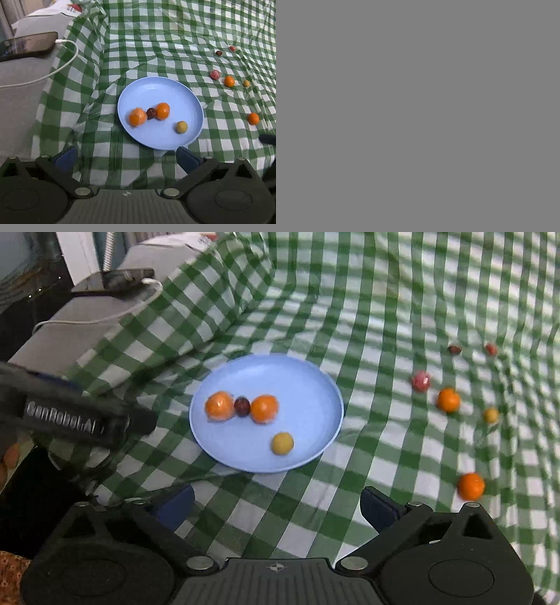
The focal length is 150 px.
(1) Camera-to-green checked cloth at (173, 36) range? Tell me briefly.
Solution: Looks like 550 mm.
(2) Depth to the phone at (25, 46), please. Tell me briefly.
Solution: Approximately 213 mm.
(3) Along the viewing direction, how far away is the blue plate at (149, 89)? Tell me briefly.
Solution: Looks like 386 mm.
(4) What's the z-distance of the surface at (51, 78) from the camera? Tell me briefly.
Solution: It's about 230 mm away.
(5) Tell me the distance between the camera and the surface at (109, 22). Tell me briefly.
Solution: The depth is 524 mm.
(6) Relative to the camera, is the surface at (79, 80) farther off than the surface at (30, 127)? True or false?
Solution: true
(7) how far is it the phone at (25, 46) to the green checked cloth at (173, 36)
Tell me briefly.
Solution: Estimated: 528 mm.
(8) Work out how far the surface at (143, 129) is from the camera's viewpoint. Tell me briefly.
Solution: 325 mm, roughly.
